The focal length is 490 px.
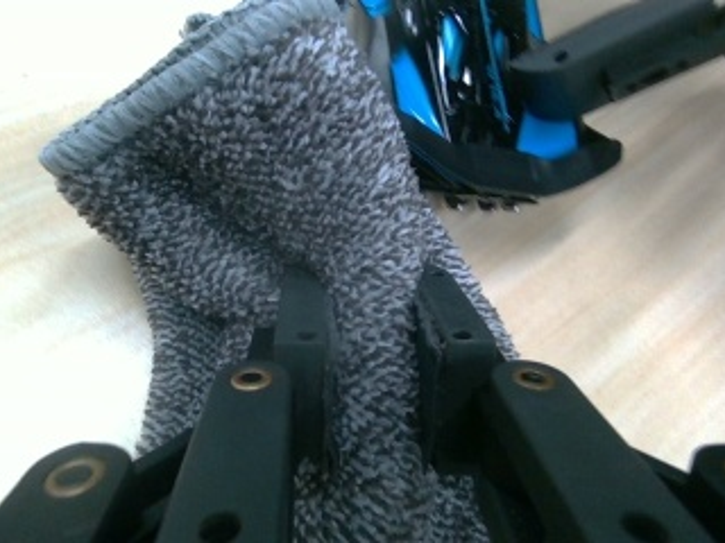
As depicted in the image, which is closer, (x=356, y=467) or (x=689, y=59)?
(x=356, y=467)

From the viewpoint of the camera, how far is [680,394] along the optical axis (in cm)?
15.0

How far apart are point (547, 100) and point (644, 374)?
0.08m

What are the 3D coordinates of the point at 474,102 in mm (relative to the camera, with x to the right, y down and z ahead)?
(29, -44, 132)

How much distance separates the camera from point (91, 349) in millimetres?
106

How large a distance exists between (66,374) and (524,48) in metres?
0.15

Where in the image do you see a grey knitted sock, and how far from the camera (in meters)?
[291, 216], 0.079 meters

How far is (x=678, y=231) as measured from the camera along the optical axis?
0.18 metres

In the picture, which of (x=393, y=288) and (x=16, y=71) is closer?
(x=393, y=288)

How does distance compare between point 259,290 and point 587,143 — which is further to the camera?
point 587,143

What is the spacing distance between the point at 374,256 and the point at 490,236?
81 millimetres

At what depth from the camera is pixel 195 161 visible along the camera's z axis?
0.255ft

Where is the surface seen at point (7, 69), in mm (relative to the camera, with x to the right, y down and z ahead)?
(-97, -56, 125)

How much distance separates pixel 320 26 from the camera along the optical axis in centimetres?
7.6

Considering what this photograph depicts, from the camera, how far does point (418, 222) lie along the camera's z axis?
8.6cm

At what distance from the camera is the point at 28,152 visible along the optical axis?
11.9cm

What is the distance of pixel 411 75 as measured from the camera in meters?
0.13

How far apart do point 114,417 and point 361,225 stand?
70mm
